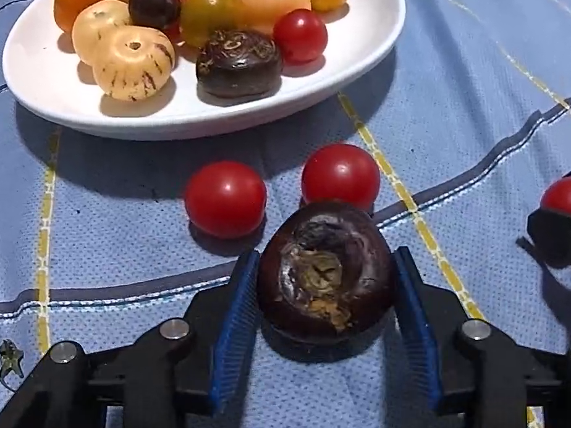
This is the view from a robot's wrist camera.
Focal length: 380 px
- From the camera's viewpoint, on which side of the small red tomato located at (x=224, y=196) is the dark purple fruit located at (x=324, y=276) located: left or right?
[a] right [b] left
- [a] right
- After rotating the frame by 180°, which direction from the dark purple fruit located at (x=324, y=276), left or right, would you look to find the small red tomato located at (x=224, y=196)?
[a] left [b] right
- [b] right
